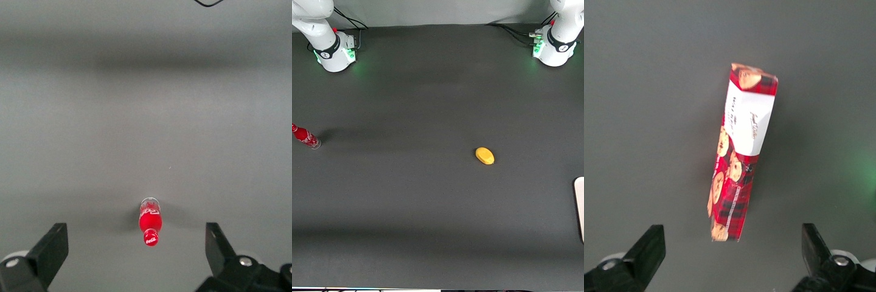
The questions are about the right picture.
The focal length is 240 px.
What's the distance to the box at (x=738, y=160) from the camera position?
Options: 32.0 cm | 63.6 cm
32.0 cm
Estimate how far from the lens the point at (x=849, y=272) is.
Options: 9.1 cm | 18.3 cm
9.1 cm
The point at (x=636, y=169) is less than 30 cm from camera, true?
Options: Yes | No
No
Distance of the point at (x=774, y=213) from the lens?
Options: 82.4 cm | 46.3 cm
46.3 cm
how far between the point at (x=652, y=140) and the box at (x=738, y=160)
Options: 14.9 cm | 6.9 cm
14.9 cm
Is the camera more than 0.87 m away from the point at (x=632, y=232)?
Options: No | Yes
No
